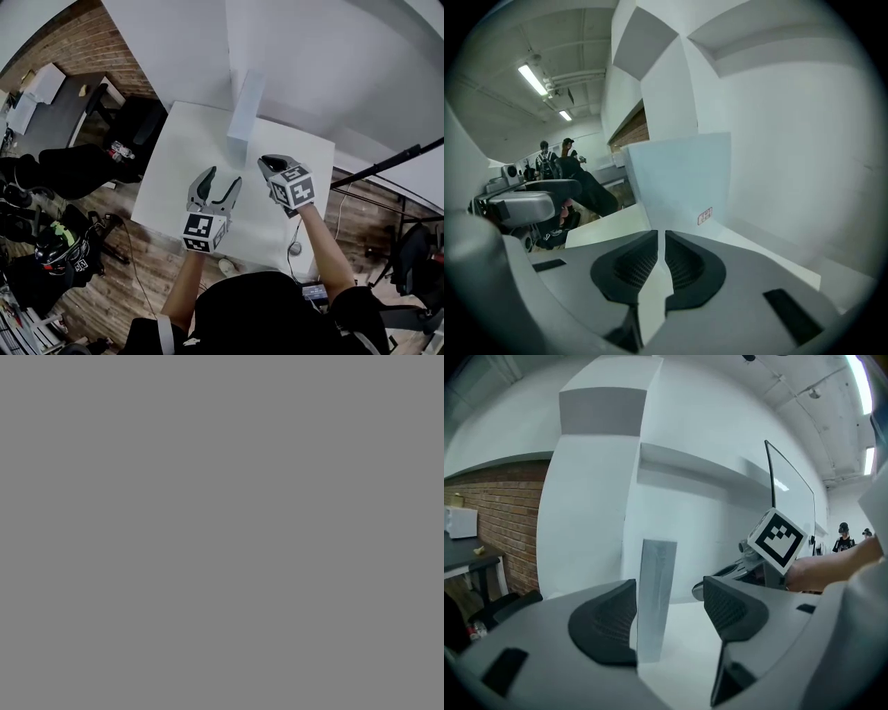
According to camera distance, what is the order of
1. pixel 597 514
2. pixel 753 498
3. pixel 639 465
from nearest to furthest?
pixel 597 514
pixel 639 465
pixel 753 498

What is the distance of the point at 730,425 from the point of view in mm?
532

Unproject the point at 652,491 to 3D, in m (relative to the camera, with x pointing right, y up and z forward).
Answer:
(-0.076, 0.231, 0.616)

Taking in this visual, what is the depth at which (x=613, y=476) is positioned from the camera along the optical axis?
0.404 m

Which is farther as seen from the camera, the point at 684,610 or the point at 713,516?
the point at 713,516

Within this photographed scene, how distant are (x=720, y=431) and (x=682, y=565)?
2.882ft

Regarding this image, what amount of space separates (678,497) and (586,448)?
538 millimetres

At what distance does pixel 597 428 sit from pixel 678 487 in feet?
1.701

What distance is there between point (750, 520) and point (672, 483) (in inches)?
27.51

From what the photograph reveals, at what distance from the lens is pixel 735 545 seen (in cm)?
77.3

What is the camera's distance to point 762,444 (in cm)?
60.8

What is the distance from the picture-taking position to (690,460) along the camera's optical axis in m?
0.540

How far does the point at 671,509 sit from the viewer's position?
0.648 metres

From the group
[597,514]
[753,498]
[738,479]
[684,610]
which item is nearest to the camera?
[597,514]

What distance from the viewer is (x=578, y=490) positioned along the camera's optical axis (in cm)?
37.8

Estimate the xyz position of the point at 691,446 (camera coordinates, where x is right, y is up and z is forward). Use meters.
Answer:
(0.129, 0.441, 0.483)

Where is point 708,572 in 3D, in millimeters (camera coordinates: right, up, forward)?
(291, -278, 734)

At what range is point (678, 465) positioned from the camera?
24.00 inches

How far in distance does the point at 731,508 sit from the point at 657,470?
57.7 centimetres

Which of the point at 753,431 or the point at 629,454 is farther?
the point at 753,431

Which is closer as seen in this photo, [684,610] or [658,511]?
[684,610]

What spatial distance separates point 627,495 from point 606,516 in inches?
4.38

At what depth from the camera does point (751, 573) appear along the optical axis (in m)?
0.135
